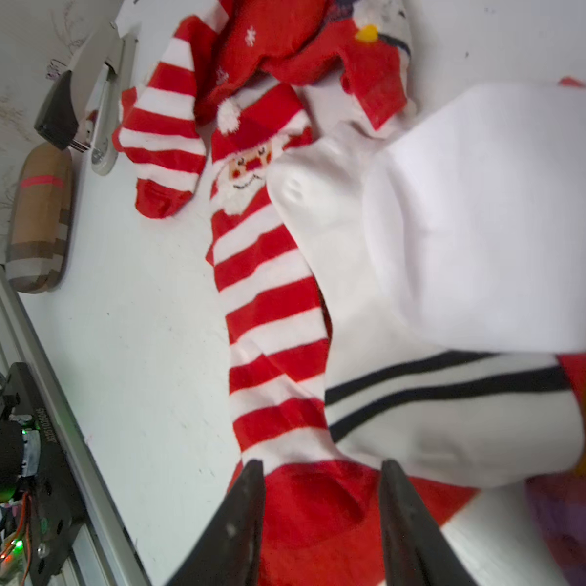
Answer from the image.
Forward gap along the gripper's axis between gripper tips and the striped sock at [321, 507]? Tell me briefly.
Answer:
Around 2.4 cm to go.
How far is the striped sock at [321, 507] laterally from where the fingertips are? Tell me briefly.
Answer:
Looks like 0.2 cm right.
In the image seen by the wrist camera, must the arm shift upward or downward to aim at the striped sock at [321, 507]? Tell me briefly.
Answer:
Needs to go down.
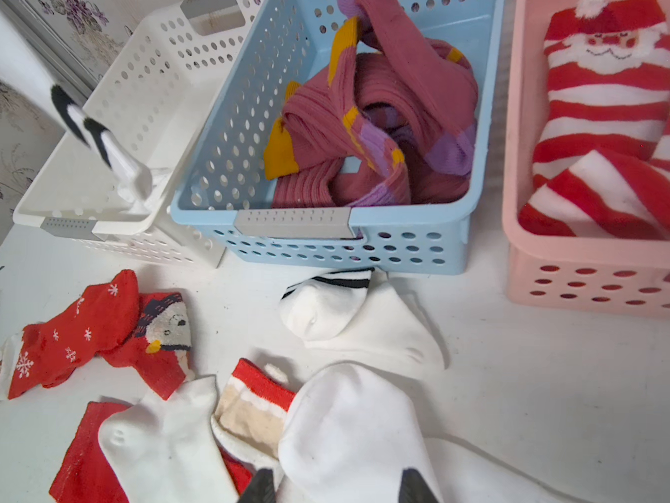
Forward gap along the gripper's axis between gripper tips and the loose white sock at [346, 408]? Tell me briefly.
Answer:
Around 10.4 cm to go.
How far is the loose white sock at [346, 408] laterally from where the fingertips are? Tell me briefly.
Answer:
Looks like 0.9 cm right.
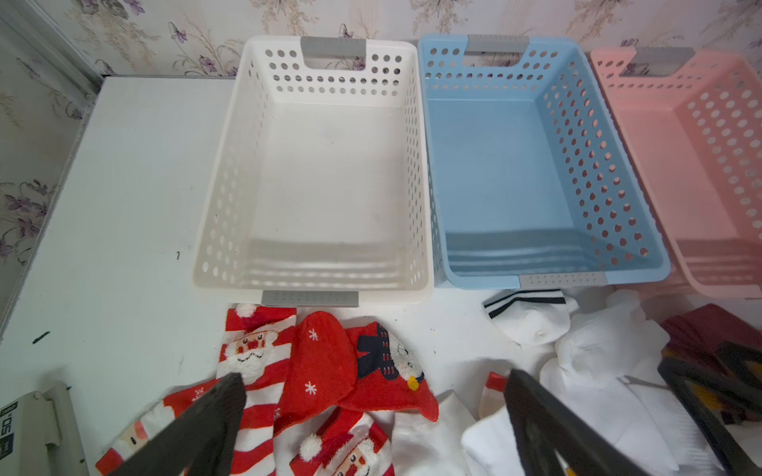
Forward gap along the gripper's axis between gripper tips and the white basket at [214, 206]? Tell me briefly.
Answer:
Around 17.3 cm to go.
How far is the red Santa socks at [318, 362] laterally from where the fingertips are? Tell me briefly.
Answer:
Looks like 5.6 cm left.
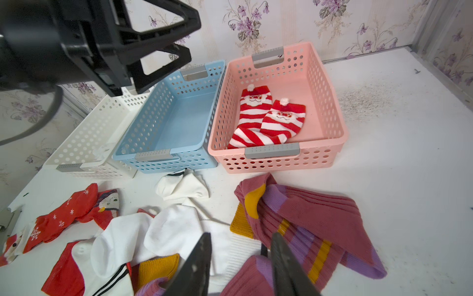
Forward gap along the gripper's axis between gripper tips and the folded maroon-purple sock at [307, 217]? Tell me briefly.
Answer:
Around 9.6 cm to go.
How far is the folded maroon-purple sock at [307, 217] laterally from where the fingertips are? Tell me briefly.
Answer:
Looks like 9.0 cm right.
